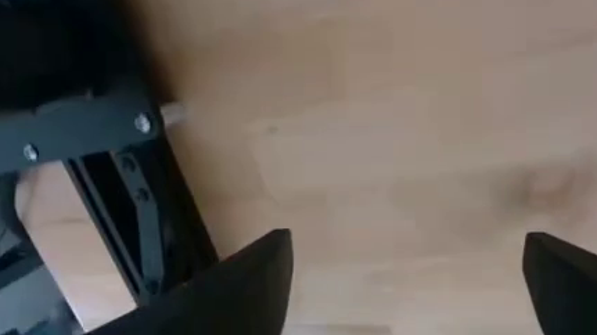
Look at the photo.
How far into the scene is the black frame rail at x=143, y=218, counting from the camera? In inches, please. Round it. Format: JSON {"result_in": 11}
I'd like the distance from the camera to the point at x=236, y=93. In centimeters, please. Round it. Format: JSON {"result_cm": 24}
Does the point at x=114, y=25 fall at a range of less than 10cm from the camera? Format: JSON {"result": false}
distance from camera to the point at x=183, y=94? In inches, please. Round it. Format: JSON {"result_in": 10}
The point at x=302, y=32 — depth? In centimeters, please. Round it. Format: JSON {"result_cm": 21}
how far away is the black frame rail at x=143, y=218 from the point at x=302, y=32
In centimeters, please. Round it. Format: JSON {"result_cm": 14}
